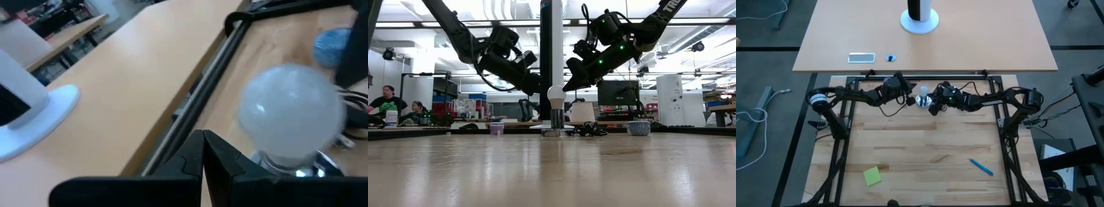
Where do I need to move, side to side and up and down, to be pointing at the bulb @ (290, 115)?
48mm right; 15mm up.

